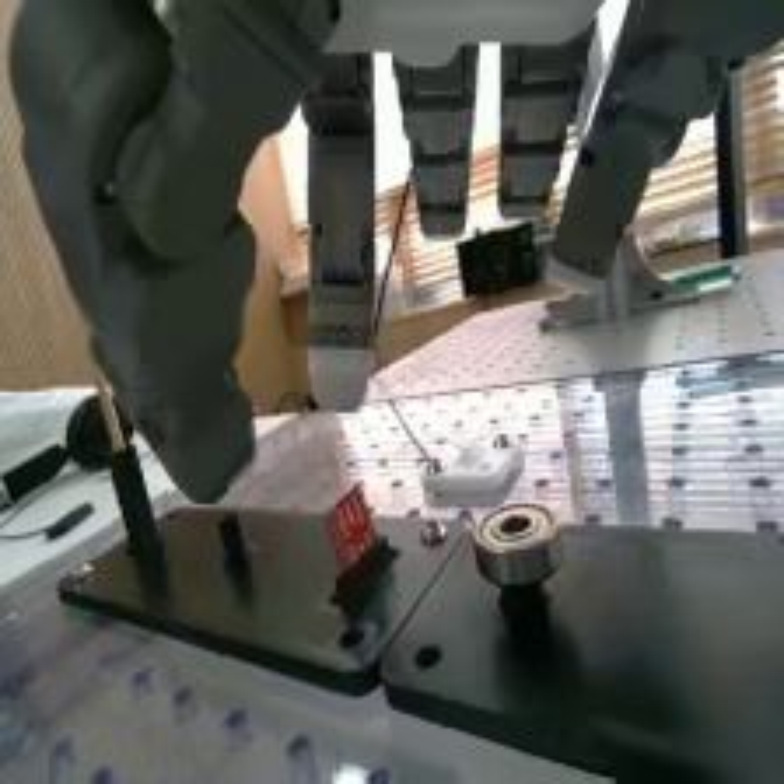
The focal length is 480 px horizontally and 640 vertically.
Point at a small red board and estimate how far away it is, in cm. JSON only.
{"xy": [351, 533], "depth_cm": 16.5}
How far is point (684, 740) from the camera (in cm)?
8.7
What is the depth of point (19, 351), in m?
2.093
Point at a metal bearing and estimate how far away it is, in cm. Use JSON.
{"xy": [519, 544], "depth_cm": 12.3}
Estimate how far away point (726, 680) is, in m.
0.095
